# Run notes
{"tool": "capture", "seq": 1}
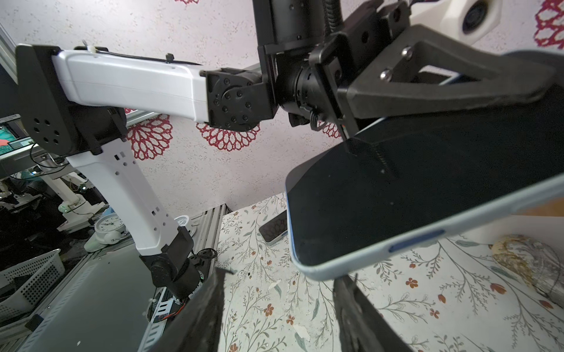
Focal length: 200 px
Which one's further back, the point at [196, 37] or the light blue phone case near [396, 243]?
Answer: The point at [196, 37]
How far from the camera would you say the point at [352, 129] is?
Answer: Approximately 14.4 centimetres
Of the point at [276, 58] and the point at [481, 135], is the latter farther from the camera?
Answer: No
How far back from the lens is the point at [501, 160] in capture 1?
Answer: Approximately 7.6 centimetres
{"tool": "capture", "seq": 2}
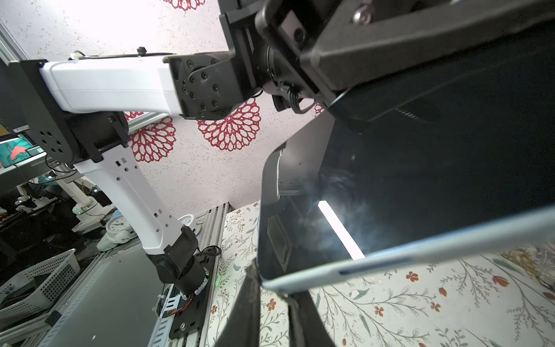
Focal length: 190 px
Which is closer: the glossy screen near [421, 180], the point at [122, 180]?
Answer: The glossy screen near [421, 180]
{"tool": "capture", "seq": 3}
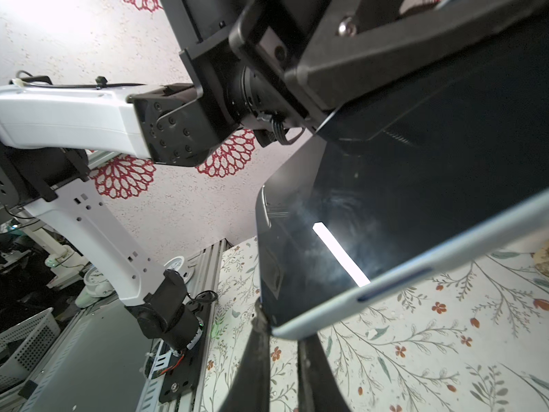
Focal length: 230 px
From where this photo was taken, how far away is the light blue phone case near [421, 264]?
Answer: Approximately 5.2 centimetres
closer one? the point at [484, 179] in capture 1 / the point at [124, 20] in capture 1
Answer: The point at [484, 179] in capture 1
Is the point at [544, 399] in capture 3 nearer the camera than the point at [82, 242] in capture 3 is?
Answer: Yes
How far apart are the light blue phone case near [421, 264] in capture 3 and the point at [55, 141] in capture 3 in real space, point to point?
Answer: Approximately 32.6 centimetres
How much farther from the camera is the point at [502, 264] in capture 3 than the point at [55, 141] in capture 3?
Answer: Approximately 7.1 centimetres
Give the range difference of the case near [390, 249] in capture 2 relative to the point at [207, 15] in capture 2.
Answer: Approximately -47.7 centimetres
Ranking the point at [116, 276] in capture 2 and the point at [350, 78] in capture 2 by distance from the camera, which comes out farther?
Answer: The point at [116, 276] in capture 2
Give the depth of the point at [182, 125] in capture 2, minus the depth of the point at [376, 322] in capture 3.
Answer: 29.6 centimetres
